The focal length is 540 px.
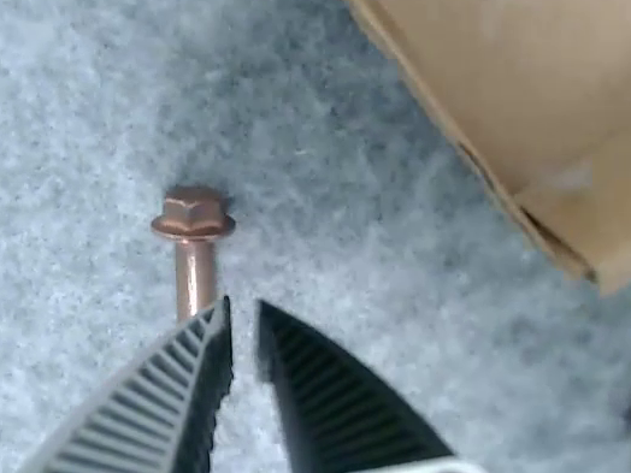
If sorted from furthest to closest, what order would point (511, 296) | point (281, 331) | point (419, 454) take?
1. point (511, 296)
2. point (281, 331)
3. point (419, 454)

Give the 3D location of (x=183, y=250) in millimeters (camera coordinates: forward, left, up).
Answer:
(144, 35, -4)

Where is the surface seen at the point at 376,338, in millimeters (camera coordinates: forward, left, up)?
(152, -17, -29)

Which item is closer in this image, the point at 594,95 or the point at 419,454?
the point at 419,454

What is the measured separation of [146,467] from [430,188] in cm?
9.5

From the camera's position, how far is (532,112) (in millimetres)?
136

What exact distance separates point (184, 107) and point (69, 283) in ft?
0.20

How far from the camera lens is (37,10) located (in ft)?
0.45

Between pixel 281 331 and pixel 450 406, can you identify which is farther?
pixel 450 406

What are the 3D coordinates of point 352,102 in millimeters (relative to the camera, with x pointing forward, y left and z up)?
(136, -9, 33)

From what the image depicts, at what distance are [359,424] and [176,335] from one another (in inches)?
1.66

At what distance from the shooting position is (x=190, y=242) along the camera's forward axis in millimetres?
143

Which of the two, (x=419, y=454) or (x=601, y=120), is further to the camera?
(x=601, y=120)

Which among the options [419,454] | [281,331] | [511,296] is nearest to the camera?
[419,454]

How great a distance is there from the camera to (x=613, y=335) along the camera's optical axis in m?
0.15

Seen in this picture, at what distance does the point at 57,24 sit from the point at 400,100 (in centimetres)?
8.8

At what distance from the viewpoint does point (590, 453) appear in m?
0.16

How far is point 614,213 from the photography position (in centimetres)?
11.3

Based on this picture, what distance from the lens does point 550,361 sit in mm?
151

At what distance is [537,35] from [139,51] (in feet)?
0.32

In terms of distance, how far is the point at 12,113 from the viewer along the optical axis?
0.14 m

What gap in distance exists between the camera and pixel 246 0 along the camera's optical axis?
0.431ft

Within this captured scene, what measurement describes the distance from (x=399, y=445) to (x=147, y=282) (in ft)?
0.30
